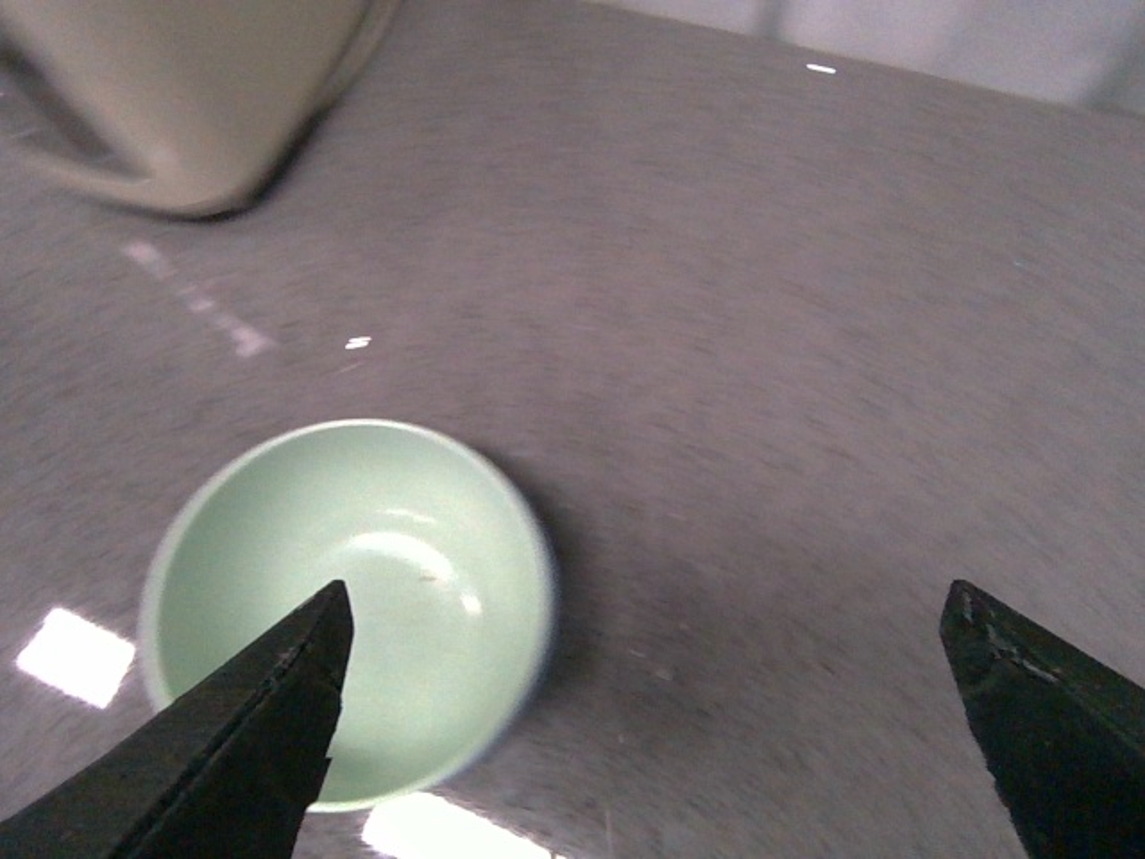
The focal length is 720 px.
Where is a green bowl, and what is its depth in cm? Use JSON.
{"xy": [387, 509], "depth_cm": 30.2}
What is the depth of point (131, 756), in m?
0.07
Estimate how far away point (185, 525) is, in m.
0.26
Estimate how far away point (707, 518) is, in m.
0.32
